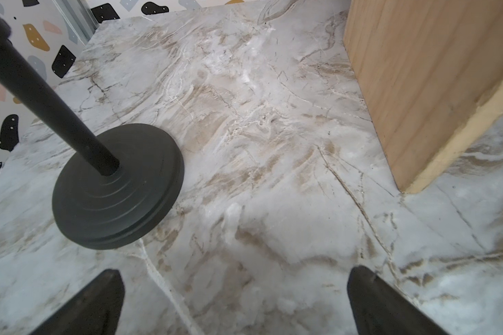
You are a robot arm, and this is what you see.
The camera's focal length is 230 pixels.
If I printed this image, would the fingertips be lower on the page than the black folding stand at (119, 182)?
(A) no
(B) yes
B

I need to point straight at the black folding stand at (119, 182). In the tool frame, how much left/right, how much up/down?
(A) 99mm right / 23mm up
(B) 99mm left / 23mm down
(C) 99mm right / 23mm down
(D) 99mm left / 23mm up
B

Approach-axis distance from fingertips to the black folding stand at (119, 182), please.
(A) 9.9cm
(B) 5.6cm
A

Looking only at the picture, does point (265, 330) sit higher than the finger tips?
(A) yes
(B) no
B

